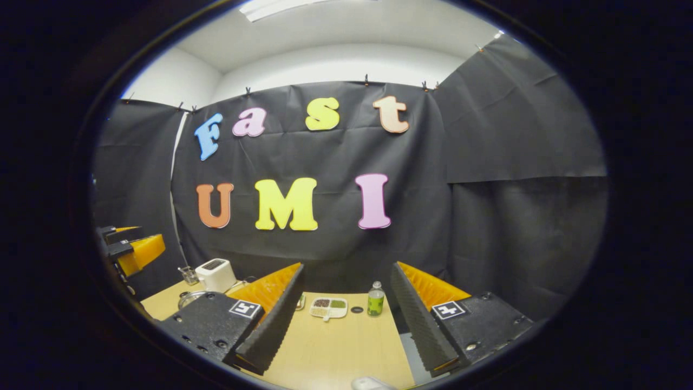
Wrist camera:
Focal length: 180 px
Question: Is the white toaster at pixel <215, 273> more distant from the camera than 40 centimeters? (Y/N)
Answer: Y.

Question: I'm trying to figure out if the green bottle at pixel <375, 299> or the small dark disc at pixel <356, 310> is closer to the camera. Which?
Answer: The green bottle is in front.

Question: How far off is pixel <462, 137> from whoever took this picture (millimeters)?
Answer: Around 669 millimeters.

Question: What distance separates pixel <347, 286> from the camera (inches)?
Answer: Estimated at 34.6 inches.

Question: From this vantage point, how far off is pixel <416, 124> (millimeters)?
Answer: Roughly 820 millimeters from the viewpoint.

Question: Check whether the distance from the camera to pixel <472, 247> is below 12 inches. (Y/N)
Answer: N.

